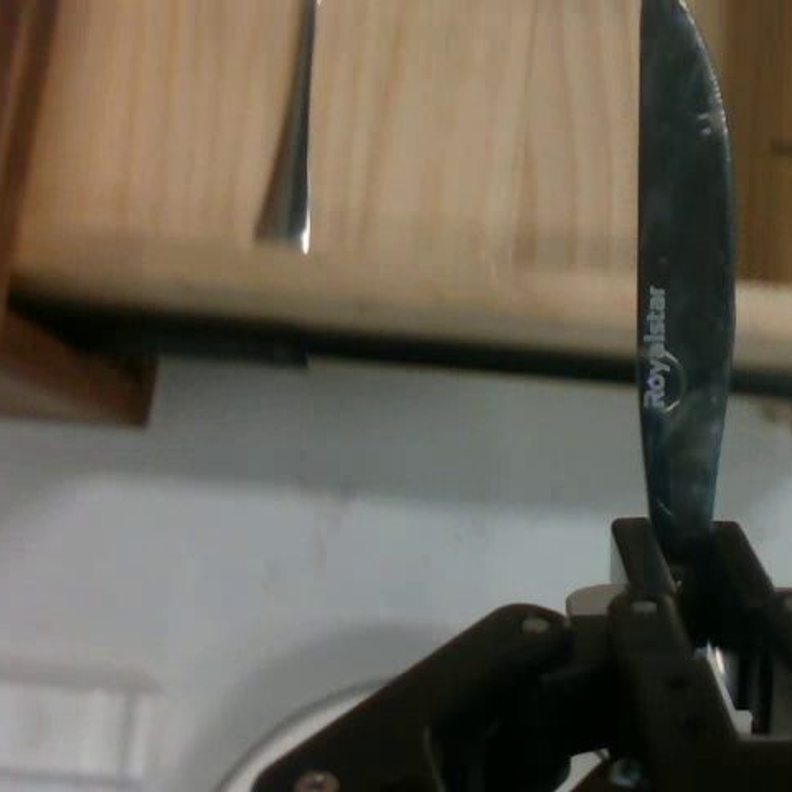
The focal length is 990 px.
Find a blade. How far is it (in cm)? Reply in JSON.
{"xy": [685, 292], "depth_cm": 17.1}
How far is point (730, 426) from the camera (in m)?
0.393
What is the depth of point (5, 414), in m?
0.386
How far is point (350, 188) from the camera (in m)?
0.412
